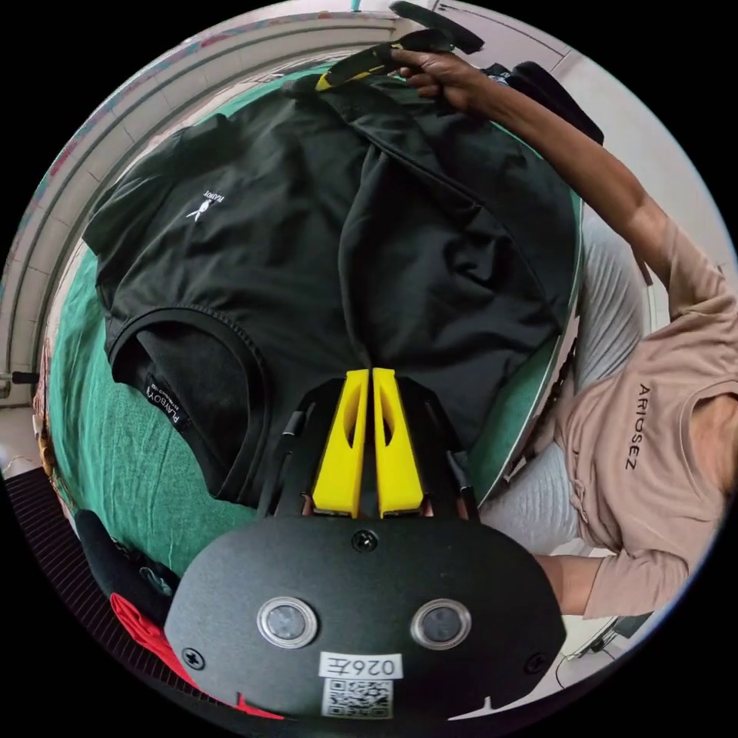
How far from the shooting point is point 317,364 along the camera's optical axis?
0.19 meters

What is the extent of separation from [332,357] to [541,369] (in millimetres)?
245

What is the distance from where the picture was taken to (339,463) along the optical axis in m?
0.07

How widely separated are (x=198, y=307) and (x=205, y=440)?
126 millimetres

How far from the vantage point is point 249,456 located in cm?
16.3

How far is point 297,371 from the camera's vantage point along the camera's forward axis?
183 millimetres

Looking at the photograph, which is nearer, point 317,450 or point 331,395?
point 317,450

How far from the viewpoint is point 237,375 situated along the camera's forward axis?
171 mm

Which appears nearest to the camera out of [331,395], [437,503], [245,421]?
[437,503]

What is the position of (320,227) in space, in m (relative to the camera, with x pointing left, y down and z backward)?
(0.049, -0.145, -0.180)

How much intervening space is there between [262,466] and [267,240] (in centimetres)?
21.0

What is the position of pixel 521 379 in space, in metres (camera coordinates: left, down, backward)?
(-0.175, 0.004, -0.216)

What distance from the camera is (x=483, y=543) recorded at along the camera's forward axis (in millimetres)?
43

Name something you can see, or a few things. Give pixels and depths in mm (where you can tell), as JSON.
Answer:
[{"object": "green cloth", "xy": [114, 454]}, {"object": "black long sleeve", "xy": [308, 254], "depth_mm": 181}, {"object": "round neckline", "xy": [192, 369], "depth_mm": 164}]

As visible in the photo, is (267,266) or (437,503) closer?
(437,503)

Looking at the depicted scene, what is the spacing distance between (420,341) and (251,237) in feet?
0.65

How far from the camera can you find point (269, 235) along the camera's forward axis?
0.17 metres

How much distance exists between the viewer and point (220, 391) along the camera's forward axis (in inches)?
6.58
